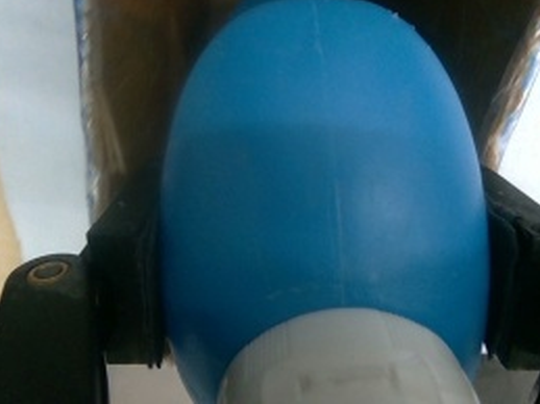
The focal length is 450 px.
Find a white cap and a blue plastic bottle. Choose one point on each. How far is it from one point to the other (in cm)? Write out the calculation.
White cap: at (345, 357), depth ≈ 5.5 cm
Blue plastic bottle: at (322, 192), depth ≈ 6.8 cm
Gap in the image plane ≈ 1.9 cm
Depth gap = 6.8 − 5.5 = 1.3 cm
Total distance = √(gap in the image plane² + depth gap²) = √(1.9² + 1.3²) = 2.3 cm
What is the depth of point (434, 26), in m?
0.153
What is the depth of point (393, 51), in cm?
7.9
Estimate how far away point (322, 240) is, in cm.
6.7
